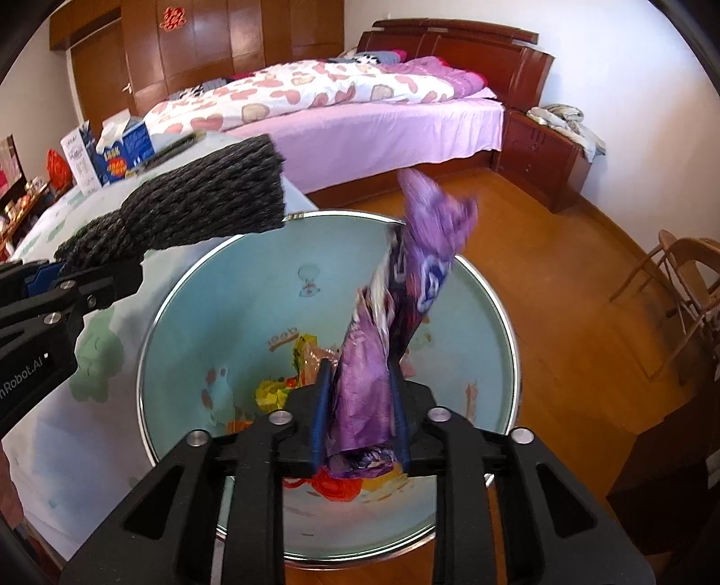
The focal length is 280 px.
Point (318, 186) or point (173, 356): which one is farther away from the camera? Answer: point (318, 186)
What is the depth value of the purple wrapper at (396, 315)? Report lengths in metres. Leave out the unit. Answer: 0.12
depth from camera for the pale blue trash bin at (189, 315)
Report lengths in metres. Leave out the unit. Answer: 0.17
